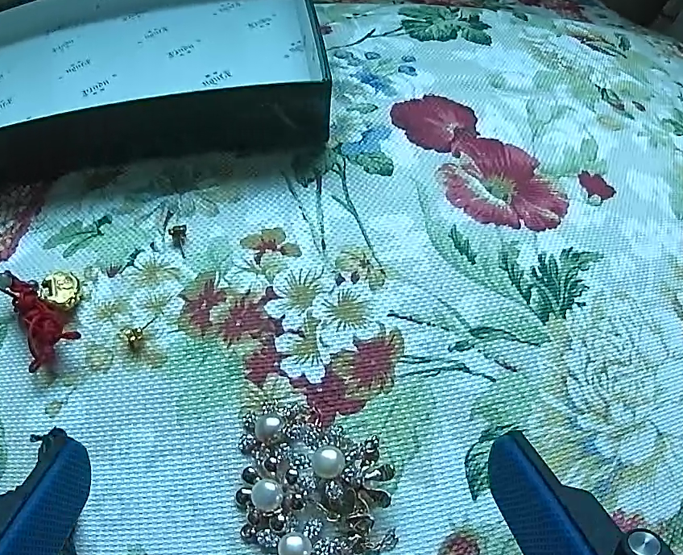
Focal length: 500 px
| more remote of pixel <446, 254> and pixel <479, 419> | pixel <446, 254> |
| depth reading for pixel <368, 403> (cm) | 15.5 |
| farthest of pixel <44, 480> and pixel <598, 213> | pixel <598, 213> |
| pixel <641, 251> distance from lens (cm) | 20.1 |
